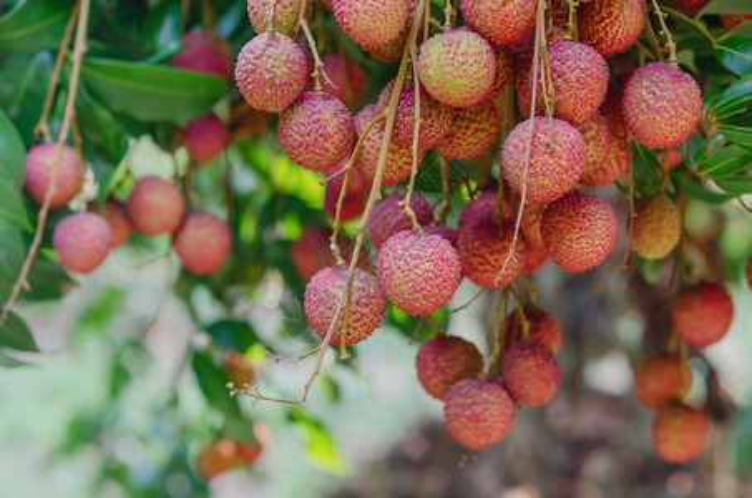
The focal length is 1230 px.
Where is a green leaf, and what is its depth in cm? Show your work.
Position in the image: (151, 90)
Edge pixels: (83, 80), (223, 95)
Size in the image = √((223 - 83)² + (95 - 80)²) = 141 px
Physical size ≈ 7.5 cm
Distance = focal length × physical size / size in the image = 1230 × 7.5 / 141 = 65.4 cm
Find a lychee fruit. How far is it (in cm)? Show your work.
Position in the image: (543, 158)
Edge pixels: (513, 188), (575, 128)
Size in the image = √((575 - 513)² + (188 - 128)²) = 86 px
Physical size ≈ 3.2 cm
Distance = focal length × physical size / size in the image = 1230 × 3.2 / 86 = 45.8 cm
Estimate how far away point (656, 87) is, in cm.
49.0
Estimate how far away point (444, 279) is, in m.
0.469
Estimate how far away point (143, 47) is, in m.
0.736
